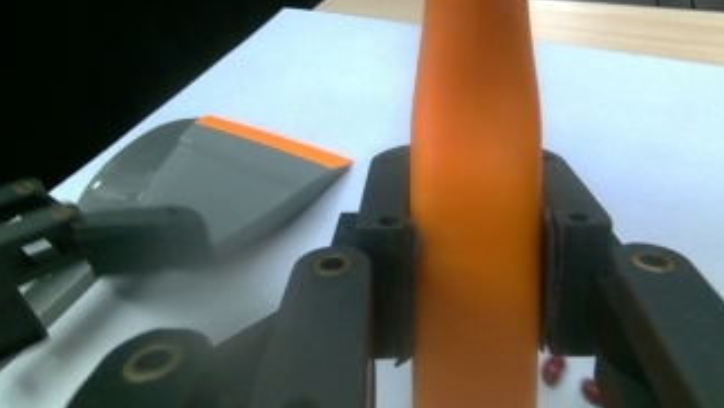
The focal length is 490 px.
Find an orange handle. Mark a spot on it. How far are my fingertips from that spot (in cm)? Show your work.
Where the fingertips would meet: pixel (456, 184), depth ≈ 11.2 cm
Orange handle: pixel (476, 117), depth ≈ 7.9 cm
Forward = object depth - fingertip depth = 7.9 - 11.2 = -3.3 cm
Right of the fingertips ≈ 0.1 cm
Down from the fingertips ≈ -1.3 cm
Total distance = √(forward² + right² + down²) = √((-3.3)² + 0.1² + (-1.3)²) = 3.5 cm
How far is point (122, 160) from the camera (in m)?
0.379
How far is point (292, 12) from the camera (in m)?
0.554
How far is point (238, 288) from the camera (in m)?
0.296
